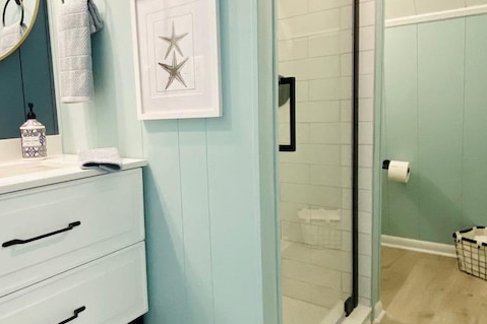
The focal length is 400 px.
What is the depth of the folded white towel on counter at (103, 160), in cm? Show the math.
Opposite edges: (79, 161), (122, 160)
Actual size ≈ 13.4 cm
Apparent size = √((122 − 79)² + (161 − 160)²) = 43 px
Distance = focal length × actual size / apparent size = 400 × 13.4 / 43 = 124.7 cm
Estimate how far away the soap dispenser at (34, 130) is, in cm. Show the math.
Opposite edges: (29, 102), (35, 158)
Actual size ≈ 21.6 cm
Apparent size = √((35 − 29)² + (158 − 102)²) = 56 px
Distance = focal length × actual size / apparent size = 400 × 21.6 / 56 = 154.3 cm
